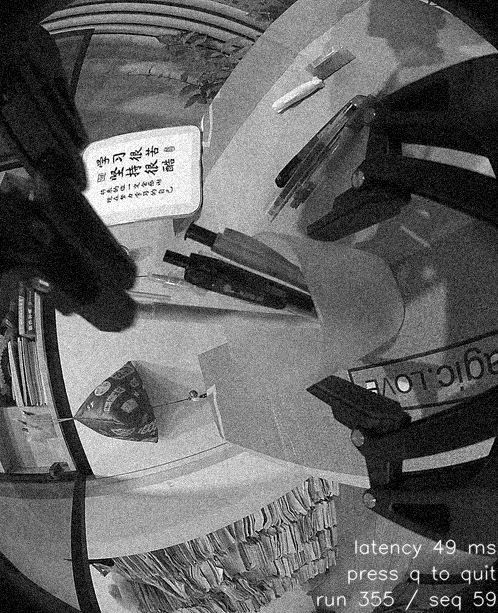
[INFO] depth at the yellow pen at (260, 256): 0.10 m
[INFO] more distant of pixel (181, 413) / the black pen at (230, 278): Pixel (181, 413)
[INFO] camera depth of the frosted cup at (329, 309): 0.08 m
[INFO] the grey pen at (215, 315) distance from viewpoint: 0.09 m
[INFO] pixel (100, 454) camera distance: 0.41 m
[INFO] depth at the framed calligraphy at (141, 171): 0.33 m
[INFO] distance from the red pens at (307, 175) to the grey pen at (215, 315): 0.15 m
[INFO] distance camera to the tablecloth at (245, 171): 0.25 m
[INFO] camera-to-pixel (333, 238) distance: 0.11 m
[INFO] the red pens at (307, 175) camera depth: 0.17 m
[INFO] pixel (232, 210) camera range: 0.28 m
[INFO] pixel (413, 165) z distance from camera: 0.05 m
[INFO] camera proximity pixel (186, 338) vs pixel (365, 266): Pixel (365, 266)
